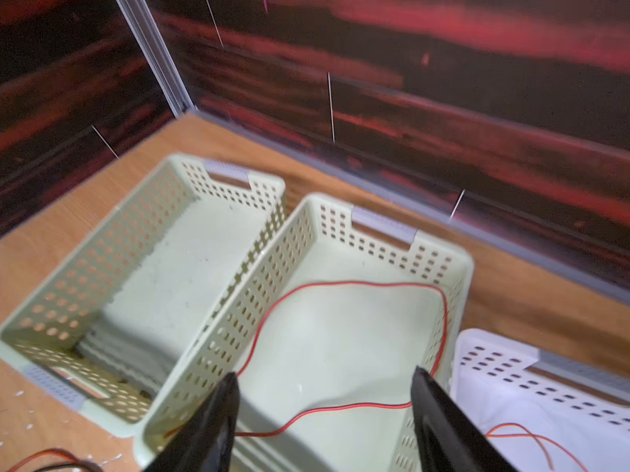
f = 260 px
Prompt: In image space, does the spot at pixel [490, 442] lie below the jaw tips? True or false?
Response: True.

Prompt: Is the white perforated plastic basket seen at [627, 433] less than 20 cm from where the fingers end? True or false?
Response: False.

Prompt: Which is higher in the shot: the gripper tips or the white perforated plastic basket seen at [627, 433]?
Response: The gripper tips.

